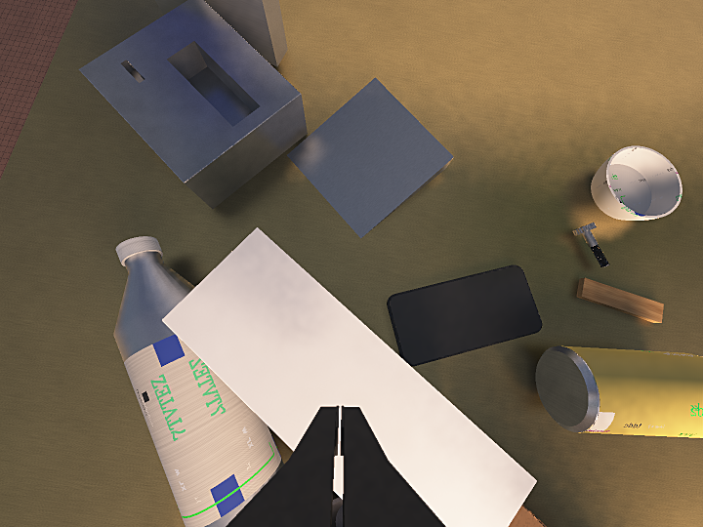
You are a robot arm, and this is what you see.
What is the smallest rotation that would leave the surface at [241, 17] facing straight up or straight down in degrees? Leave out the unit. 90
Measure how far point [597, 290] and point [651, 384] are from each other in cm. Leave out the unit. 9.9
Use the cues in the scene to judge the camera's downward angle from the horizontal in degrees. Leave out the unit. 78
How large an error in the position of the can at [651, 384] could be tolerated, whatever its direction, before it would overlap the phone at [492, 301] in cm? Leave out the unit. 1.7
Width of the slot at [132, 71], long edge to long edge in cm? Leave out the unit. 0.6
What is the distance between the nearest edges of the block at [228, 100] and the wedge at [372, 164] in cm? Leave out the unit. 0.5
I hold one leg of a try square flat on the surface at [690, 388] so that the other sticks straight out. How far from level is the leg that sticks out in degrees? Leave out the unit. 75
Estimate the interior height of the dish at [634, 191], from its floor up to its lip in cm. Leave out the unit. 2.2
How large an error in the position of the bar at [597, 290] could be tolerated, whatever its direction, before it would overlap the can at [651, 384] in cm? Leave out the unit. 3.4
